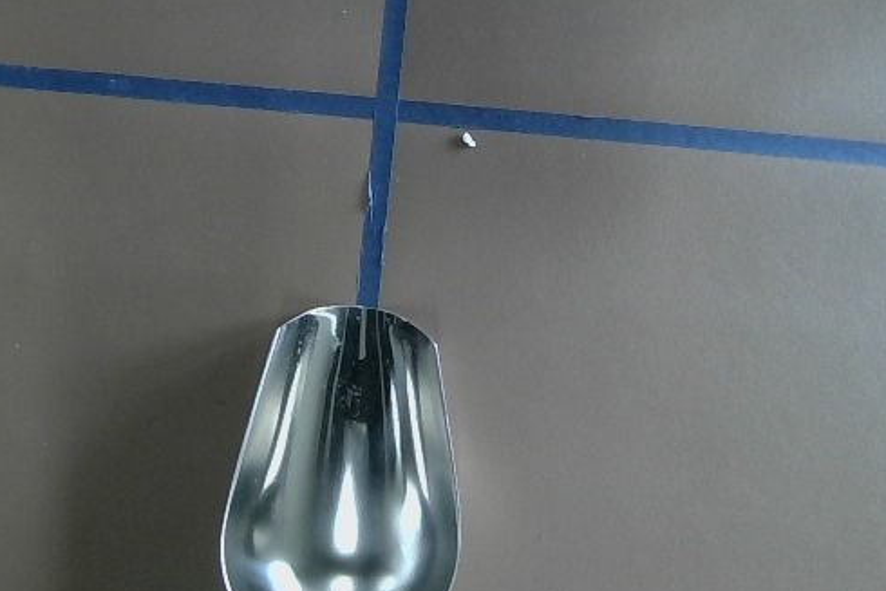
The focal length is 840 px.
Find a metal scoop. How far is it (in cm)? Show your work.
Location: (339, 535)
Opposite edges: (223, 533), (458, 533)
Size in the image = 458 - 223 = 235 px
True size ~ 9.7 cm
Distance from the camera = focal length * true size / size in the image = 840 * 9.7 / 235 = 34.7 cm
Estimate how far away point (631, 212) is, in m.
0.375
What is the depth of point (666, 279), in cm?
37.6
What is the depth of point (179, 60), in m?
0.374
